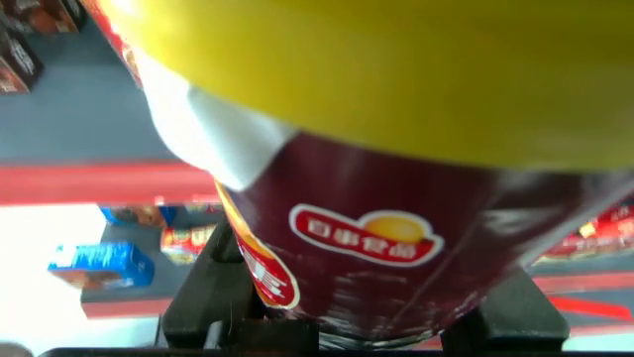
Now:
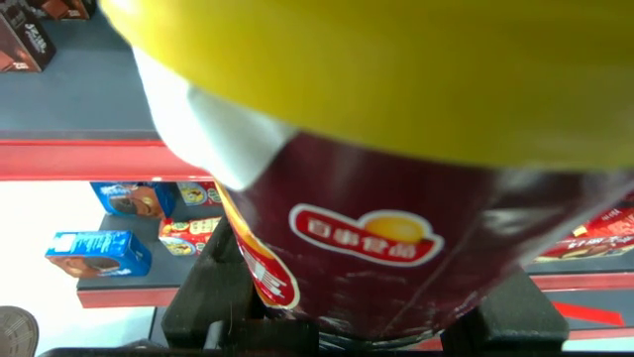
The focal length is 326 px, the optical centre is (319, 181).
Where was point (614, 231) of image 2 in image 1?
[624, 231]
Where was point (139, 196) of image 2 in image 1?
[139, 206]
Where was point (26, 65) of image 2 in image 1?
[14, 88]
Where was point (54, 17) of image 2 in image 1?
[42, 34]
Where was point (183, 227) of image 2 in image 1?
[185, 238]
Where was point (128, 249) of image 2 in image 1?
[130, 262]
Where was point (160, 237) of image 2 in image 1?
[162, 248]
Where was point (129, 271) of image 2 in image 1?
[131, 283]
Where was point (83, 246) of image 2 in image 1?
[85, 260]
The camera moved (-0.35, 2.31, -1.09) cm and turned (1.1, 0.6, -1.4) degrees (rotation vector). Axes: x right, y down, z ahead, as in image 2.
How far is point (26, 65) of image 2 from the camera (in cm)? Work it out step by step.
Match in image 1: (14, 88)
Lens distortion: small
Without the rotation = (14, 88) rotated by (-1.1, -0.6, 1.4) degrees = (12, 86)
Shift in y = 86 - 65 = 21 px
Pixels from centre = 86 - 181 = -95 px
Depth = (focal length * move down - pixels from centre * move ahead) / shift = (326 * 2.31 - (-95) * (-1.09)) / 21 = (753.06 - 103.55) / 21 = 649.51 / 21 = 30.9 cm
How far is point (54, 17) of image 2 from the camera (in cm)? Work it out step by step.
Match in image 1: (42, 34)
Lens distortion: small
Without the rotation = (42, 34) rotated by (-1.1, -0.6, 1.4) degrees = (42, 33)
Shift in y = 33 - 17 = 16 px
Pixels from centre = 33 - 181 = -148 px
Depth = (focal length * move down - pixels from centre * move ahead) / shift = (326 * 2.31 - (-148) * (-1.09)) / 16 = (753.06 - 161.32) / 16 = 591.74 / 16 = 37.0 cm
